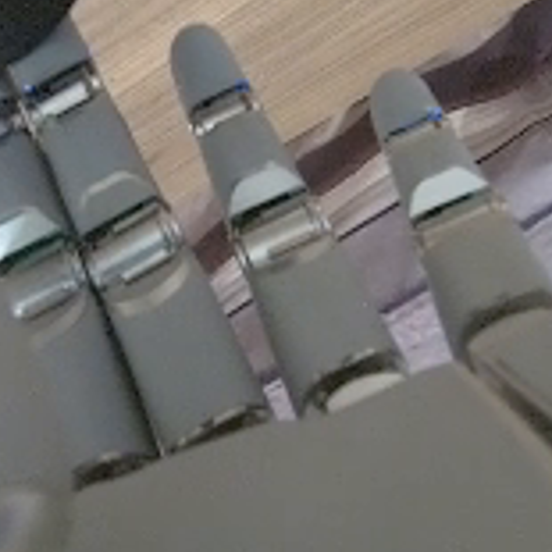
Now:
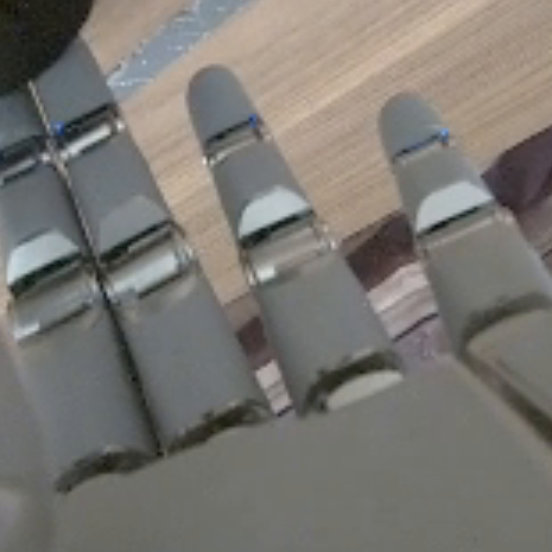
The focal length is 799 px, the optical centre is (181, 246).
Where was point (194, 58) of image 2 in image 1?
out of view
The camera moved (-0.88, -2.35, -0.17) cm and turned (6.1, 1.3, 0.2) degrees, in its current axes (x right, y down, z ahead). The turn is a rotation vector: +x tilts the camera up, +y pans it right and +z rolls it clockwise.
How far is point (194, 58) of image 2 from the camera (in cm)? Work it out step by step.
Match in image 1: out of view, so can't triangulate
Depth ~ 27.3 cm
